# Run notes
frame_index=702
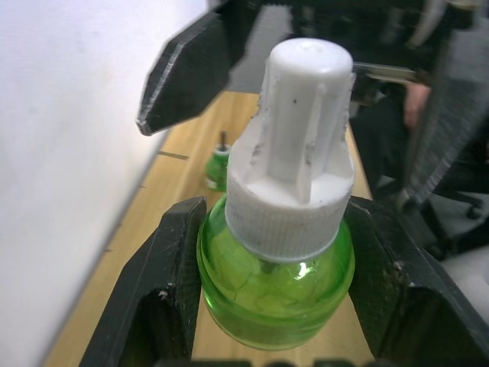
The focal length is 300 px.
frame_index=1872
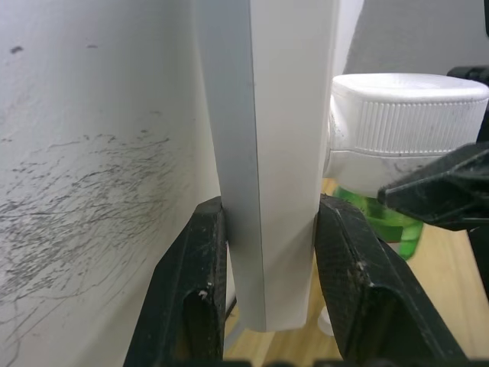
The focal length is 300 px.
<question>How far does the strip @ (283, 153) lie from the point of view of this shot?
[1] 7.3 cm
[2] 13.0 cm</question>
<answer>1</answer>
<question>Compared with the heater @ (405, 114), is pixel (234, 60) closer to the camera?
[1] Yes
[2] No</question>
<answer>1</answer>
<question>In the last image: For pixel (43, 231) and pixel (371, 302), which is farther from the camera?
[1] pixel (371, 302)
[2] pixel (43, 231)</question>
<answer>2</answer>
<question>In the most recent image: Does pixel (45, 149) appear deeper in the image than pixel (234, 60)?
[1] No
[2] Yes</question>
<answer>2</answer>
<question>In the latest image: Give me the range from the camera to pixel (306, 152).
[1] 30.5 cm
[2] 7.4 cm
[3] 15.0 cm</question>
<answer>2</answer>
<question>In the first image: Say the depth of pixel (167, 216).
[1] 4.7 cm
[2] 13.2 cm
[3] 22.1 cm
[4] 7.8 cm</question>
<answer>4</answer>
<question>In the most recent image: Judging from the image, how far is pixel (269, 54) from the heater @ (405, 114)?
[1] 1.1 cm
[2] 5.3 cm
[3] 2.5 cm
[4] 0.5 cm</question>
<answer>2</answer>
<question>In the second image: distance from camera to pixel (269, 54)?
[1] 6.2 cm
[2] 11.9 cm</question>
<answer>1</answer>
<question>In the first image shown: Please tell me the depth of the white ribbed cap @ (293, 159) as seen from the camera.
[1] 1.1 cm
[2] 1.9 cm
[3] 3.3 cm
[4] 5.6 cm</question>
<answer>4</answer>
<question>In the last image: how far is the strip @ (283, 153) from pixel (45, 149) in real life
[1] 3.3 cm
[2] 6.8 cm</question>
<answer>2</answer>
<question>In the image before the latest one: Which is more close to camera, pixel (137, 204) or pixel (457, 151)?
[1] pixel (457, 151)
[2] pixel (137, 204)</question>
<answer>1</answer>
